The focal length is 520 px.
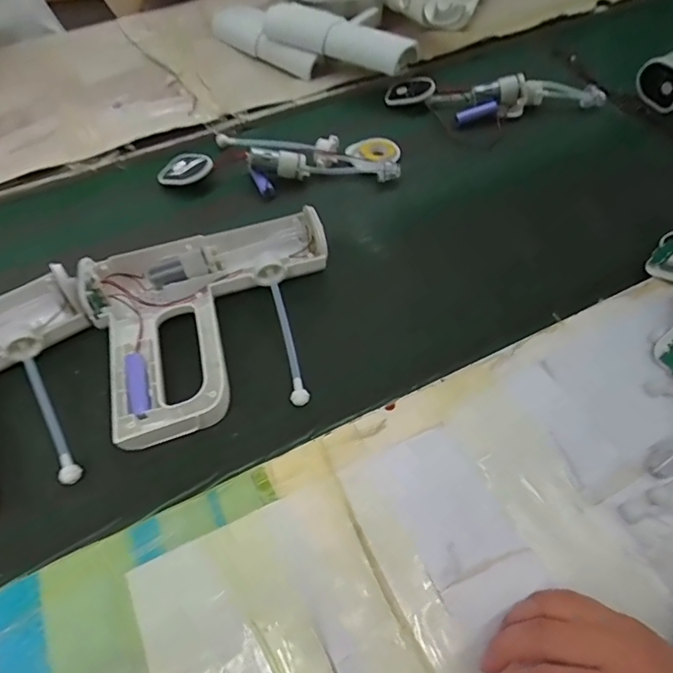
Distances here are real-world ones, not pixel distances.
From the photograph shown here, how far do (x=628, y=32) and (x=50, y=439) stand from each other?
876 mm

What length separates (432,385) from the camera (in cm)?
42.1

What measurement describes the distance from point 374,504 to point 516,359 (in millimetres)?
163

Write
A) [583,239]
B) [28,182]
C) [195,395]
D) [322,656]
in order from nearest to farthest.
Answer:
[322,656] < [195,395] < [583,239] < [28,182]

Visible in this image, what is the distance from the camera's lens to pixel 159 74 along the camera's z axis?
0.695 meters

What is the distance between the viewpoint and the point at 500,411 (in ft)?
1.267

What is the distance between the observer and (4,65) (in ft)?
2.321

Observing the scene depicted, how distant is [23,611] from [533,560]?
0.322m

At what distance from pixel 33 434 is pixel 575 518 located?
1.301ft

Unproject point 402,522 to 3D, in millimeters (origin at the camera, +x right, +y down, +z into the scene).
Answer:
(45, 126, 354)

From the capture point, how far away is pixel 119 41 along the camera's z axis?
0.725 metres

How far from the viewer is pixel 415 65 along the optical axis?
67.2cm

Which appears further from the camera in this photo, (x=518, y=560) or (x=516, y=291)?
(x=516, y=291)

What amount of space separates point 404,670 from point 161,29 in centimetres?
82.0

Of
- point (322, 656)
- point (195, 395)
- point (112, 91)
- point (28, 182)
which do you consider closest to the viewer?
point (322, 656)

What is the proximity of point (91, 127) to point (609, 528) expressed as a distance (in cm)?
66.7

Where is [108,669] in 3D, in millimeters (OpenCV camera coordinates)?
(-134, 196, 308)

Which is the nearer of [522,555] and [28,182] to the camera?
[522,555]

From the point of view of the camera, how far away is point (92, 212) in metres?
0.555

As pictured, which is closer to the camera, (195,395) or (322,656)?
(322,656)

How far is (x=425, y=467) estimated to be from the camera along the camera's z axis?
1.210ft

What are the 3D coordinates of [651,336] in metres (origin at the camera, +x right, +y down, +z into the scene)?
(0.254, 0.000, 0.423)

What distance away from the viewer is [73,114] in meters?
0.647
